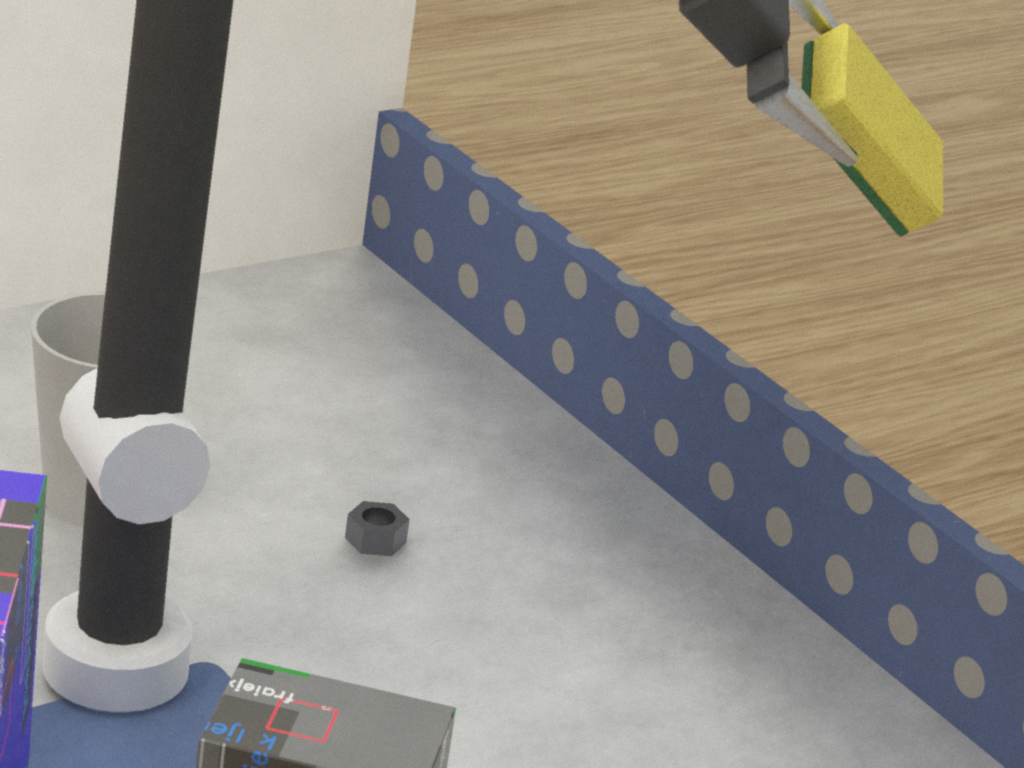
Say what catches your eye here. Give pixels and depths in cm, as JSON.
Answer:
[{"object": "nut", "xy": [377, 528], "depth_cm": 160.0}]

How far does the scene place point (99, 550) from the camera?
1.41 m

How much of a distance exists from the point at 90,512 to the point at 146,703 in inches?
4.34

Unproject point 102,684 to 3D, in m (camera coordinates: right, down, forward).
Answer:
(-0.214, 0.157, 1.424)

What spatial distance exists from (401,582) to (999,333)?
244.0cm

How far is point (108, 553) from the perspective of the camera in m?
1.41

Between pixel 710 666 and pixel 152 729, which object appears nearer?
pixel 152 729

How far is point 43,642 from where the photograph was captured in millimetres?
1485

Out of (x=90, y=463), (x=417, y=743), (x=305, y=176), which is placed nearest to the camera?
(x=417, y=743)

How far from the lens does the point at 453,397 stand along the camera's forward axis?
5.856 feet

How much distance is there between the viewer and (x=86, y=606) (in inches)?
56.24

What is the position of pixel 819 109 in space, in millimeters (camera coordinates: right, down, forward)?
(165, -147, 1460)

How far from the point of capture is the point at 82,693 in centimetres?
142.9

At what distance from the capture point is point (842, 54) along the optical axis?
147.8 centimetres

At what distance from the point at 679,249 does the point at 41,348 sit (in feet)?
8.25

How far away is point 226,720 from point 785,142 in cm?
332.3

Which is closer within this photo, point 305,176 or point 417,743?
point 417,743

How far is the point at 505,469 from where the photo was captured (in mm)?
1713
